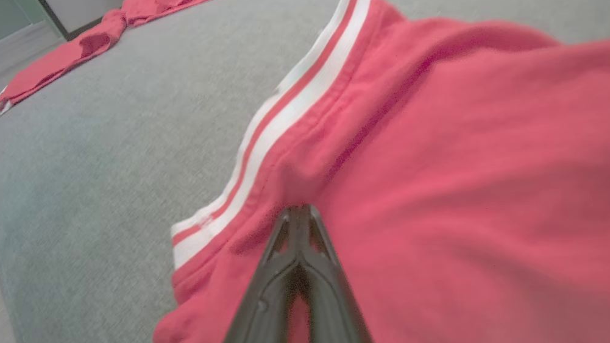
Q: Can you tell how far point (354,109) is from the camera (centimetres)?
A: approximately 10.9 centimetres
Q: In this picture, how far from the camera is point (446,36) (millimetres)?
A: approximately 117 millimetres
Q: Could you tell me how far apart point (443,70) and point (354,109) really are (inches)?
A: approximately 1.4 inches
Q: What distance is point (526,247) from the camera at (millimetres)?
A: approximately 73 millimetres
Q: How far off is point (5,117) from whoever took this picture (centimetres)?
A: approximately 30.2 centimetres
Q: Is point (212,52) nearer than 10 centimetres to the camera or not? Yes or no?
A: no
